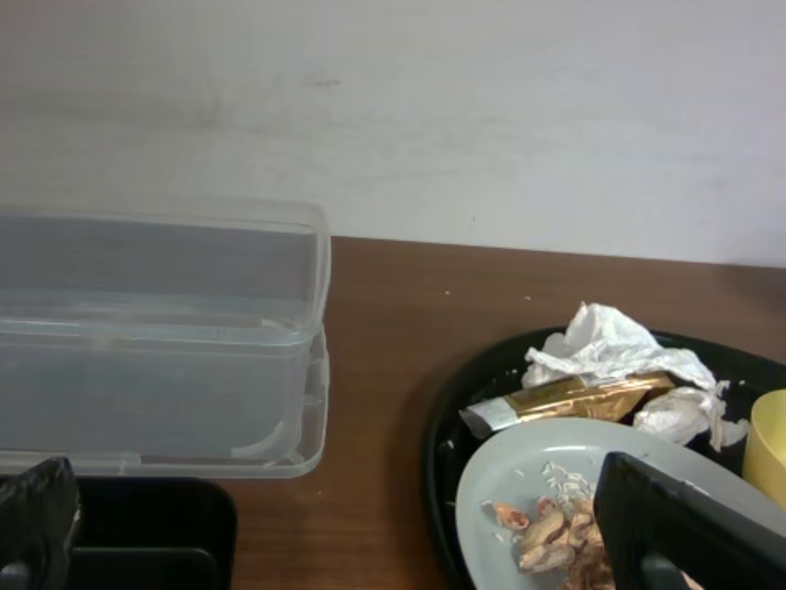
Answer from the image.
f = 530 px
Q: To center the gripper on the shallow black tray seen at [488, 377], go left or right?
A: right
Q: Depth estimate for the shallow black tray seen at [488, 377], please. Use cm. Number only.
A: 39.5
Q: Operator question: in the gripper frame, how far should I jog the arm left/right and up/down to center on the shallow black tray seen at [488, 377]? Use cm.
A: 10.9 to the right, 15.6 down
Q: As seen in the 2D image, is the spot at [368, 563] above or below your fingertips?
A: below
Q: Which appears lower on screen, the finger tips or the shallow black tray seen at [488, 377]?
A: the finger tips
